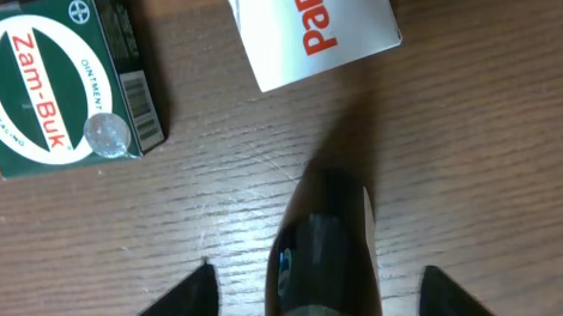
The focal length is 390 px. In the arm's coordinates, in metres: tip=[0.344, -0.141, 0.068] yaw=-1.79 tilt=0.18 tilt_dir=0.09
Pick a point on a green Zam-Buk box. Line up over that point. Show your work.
Green Zam-Buk box: at (47, 58)
Spot straight below the gripper: (317, 296)
Error right in the image ≈ -0.102 m
Error up in the image ≈ 0.055 m
Image right, in the arm's axes = (cos(yaw), sin(yaw)) = (cos(-1.79), sin(-1.79)) = (-0.217, -0.976)
Image up, in the arm's axes = (-sin(yaw), cos(yaw)) = (0.976, -0.217)
Move = error right × image right + error up × image up = -0.102 × (-0.217, -0.976) + 0.055 × (0.976, -0.217) = (0.076, 0.088) m
New position = tip + move = (0.344, -0.141) + (0.076, 0.088) = (0.420, -0.053) m
Distance to move = √(0.076² + 0.088²) = 0.116 m
Lined up to begin with (within 0.02 m)? 0.116 ≥ 0.02, so no
